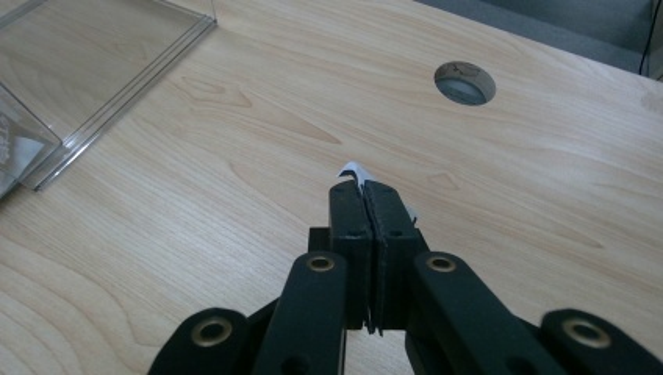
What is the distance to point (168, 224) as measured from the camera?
0.652 feet

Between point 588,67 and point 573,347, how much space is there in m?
0.320

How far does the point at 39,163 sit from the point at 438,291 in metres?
0.247

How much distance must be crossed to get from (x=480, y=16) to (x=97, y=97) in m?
1.434

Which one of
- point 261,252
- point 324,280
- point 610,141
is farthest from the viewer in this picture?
point 610,141

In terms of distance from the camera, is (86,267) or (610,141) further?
(610,141)

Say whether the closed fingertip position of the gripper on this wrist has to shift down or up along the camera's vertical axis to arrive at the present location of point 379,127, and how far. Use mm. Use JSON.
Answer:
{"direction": "up", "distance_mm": 52}

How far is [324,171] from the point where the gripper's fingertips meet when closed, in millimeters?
113

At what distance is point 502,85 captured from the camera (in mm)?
271

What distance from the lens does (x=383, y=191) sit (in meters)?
0.110

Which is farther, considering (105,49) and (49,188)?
(105,49)

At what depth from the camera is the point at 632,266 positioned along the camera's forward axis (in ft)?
0.656

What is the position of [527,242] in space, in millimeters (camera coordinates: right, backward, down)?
(120, -204, 33)

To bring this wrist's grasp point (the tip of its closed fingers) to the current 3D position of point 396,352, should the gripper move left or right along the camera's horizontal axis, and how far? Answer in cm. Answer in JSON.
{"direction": "right", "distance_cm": 2.5}

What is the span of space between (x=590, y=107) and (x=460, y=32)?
0.122 meters

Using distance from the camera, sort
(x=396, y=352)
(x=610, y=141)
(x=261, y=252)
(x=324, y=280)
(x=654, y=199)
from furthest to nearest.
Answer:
(x=610, y=141) → (x=654, y=199) → (x=261, y=252) → (x=396, y=352) → (x=324, y=280)

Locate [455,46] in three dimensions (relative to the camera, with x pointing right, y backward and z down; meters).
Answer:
(0.109, -0.292, -0.123)

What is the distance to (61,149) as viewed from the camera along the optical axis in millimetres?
217

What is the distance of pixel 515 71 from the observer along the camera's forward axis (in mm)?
280

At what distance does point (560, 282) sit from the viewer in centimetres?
19.4

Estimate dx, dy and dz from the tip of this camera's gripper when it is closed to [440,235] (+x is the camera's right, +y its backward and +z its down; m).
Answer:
(0.057, -0.092, 0.020)

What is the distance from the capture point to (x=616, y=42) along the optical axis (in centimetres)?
125.5

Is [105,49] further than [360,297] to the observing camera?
Yes

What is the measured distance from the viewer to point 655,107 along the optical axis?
0.264 m

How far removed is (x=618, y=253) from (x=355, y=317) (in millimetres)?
207

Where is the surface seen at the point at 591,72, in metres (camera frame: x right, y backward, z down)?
(0.219, -0.282, -0.097)

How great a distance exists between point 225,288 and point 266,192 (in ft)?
0.202
